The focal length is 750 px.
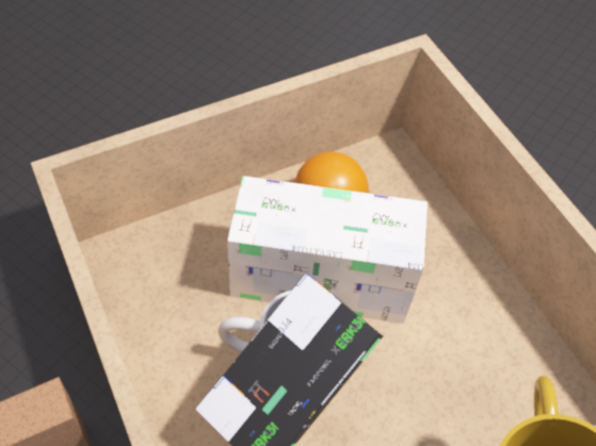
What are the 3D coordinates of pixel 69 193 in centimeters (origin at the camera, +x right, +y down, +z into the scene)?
(-20.7, -2.7, 66.7)

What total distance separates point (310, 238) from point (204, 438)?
0.623 feet

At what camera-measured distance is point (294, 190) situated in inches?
25.83

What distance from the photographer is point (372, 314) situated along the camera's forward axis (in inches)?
27.18

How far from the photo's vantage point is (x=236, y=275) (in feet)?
2.193

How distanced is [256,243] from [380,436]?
0.193m

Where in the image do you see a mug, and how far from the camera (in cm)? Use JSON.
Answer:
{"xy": [556, 439], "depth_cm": 51.3}

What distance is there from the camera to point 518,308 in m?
0.712

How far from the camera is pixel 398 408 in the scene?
2.132 feet

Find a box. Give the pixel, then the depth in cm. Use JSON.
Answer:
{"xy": [29, 431], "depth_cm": 52.7}

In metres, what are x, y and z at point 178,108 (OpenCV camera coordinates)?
(-0.136, -0.131, 0.840)

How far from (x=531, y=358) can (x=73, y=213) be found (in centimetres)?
43.9

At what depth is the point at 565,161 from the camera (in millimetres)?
821

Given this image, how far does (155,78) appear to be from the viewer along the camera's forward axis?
86.5cm

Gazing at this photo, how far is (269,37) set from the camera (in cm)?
91.3

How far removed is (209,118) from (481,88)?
36.0cm
